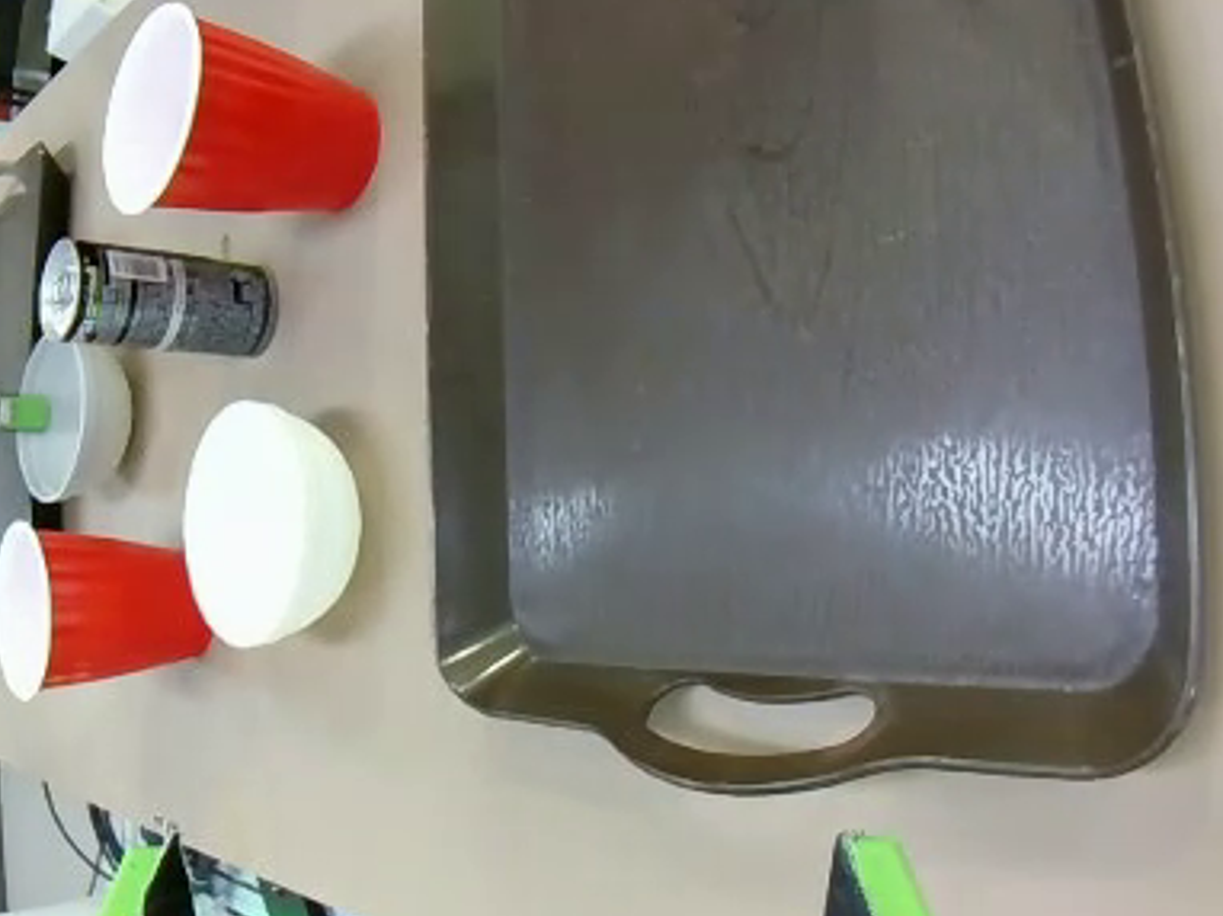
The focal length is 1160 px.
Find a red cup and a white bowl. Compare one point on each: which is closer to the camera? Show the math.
Red cup: at (219, 123), depth: about 45.9 cm
White bowl: at (270, 514), depth: about 52.1 cm
Depths: 45.9 < 52.1
Closer to the camera: red cup
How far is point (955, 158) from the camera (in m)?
0.306
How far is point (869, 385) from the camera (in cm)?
33.2
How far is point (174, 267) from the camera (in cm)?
55.8
